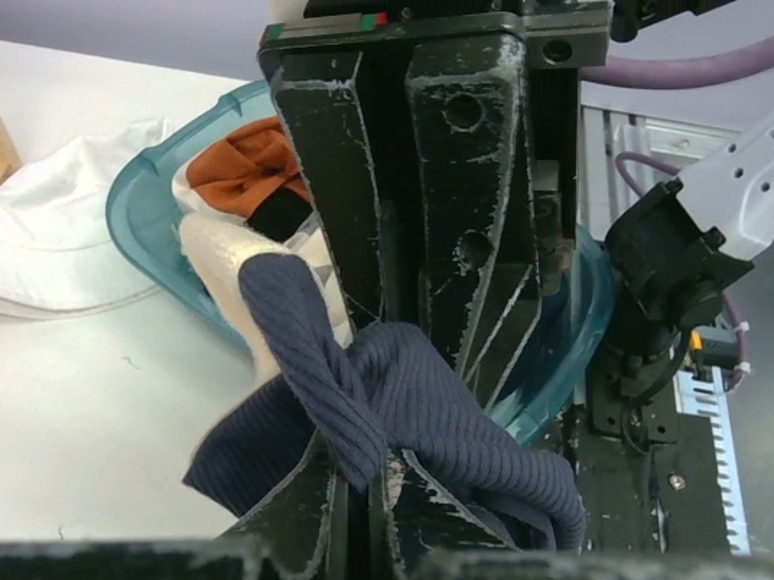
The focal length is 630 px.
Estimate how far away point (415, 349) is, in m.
0.132
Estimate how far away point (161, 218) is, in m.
0.505
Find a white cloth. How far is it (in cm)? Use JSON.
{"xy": [39, 267], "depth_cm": 50.2}
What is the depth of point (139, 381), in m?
0.485
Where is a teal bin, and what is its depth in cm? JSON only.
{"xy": [142, 208], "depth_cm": 48.4}
